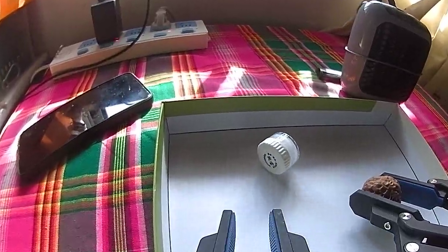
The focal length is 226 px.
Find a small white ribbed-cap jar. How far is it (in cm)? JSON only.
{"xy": [279, 153], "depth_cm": 15.2}
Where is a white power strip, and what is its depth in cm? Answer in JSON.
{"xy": [130, 48], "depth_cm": 25.7}
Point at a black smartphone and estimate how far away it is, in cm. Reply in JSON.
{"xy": [83, 123], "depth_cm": 16.8}
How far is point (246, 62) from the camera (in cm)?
28.6
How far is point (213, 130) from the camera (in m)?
0.190
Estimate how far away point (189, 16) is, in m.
0.383
